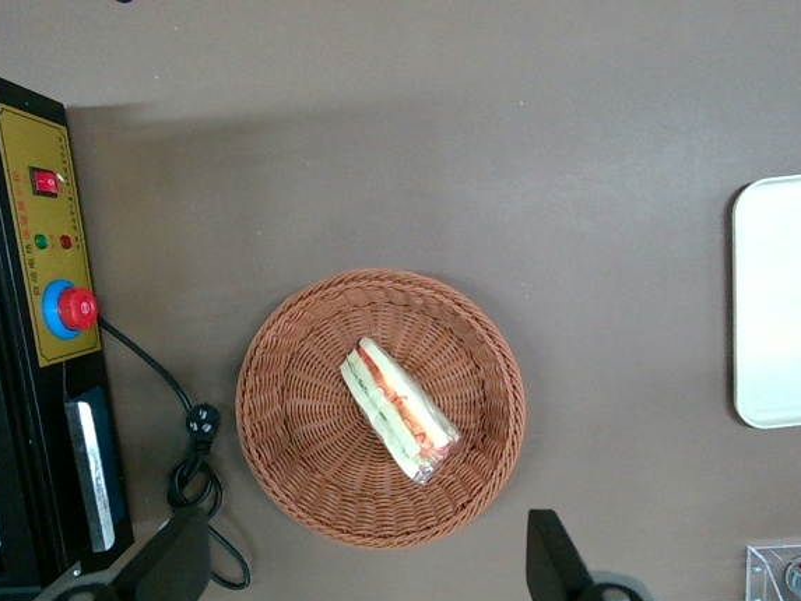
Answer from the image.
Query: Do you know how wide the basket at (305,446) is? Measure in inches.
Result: 11.4 inches
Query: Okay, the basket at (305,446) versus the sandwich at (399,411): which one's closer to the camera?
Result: The sandwich
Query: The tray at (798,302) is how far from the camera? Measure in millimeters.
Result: 570 millimeters
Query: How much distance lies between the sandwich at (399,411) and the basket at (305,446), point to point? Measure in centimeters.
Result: 15.4 centimeters
